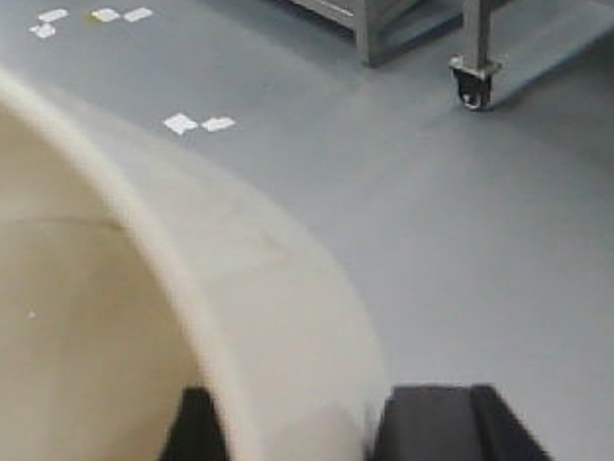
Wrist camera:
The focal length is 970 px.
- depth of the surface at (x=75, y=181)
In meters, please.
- Roughly 0.163m from the viewpoint.
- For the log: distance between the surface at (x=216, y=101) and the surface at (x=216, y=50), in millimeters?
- About 211mm apart.
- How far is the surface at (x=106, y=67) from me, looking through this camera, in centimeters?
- About 213.7cm.
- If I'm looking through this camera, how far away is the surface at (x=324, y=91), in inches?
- Estimated at 78.6in.
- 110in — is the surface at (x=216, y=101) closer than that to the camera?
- yes
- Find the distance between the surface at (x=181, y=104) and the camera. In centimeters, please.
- Roughly 200.1cm.
